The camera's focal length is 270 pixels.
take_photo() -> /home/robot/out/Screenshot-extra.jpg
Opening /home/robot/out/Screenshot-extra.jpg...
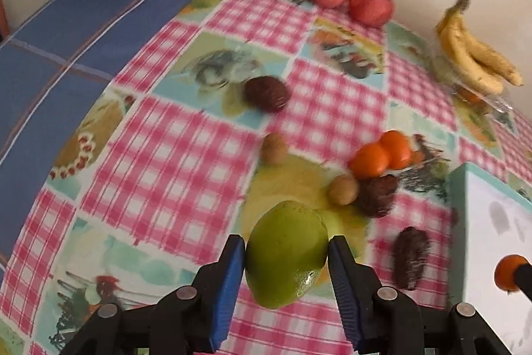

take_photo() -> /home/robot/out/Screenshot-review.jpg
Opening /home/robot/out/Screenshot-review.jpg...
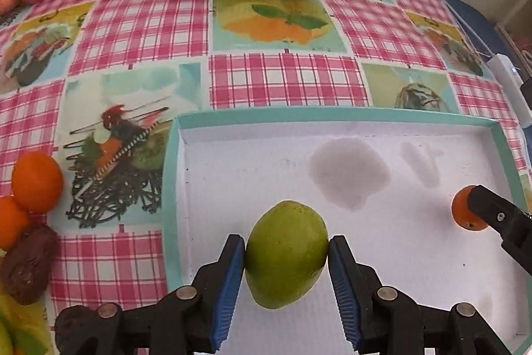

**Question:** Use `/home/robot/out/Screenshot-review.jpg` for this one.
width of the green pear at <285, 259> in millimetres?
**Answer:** Somewhere near 36 millimetres.

